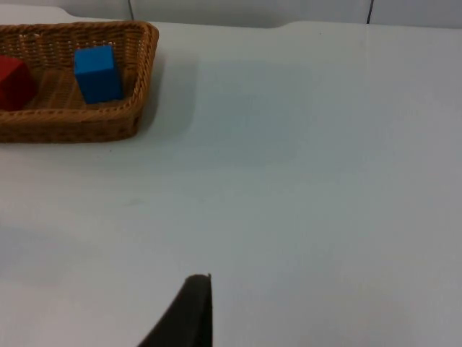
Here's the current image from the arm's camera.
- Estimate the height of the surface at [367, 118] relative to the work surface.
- 0.0 inches
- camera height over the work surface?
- 15.3 inches
